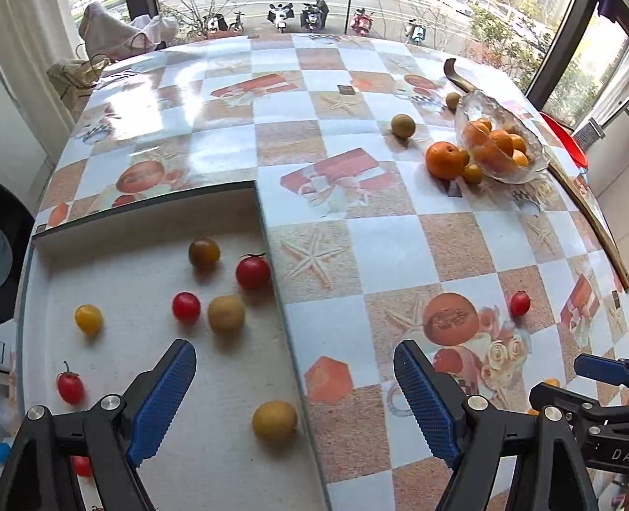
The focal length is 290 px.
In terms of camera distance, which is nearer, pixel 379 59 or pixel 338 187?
pixel 338 187

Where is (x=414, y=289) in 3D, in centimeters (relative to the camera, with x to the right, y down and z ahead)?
(7.7, 2.5, 21.1)

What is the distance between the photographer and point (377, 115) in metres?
0.302

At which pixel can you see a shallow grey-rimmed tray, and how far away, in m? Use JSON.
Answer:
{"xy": [235, 227], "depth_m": 0.218}

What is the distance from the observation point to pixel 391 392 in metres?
0.176

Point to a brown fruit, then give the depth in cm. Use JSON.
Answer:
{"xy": [274, 420], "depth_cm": 14.1}

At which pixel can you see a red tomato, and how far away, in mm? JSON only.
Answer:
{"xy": [252, 271], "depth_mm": 184}

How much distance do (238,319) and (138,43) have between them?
2.548ft

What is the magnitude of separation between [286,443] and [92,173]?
1.032 feet

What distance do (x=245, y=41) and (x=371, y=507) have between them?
0.574 metres

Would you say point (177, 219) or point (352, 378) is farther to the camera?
point (177, 219)

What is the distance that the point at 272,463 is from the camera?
14.5 centimetres

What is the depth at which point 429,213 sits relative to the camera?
0.245 metres

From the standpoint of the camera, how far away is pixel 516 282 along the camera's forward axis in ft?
0.733

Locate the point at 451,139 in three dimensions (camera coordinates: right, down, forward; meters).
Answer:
(0.165, -0.139, 0.301)

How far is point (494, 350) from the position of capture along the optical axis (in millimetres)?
194

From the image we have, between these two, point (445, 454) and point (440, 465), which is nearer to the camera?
point (445, 454)

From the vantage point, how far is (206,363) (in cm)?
17.0

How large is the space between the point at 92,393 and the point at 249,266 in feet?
0.501

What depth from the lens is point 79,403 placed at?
0.137 meters
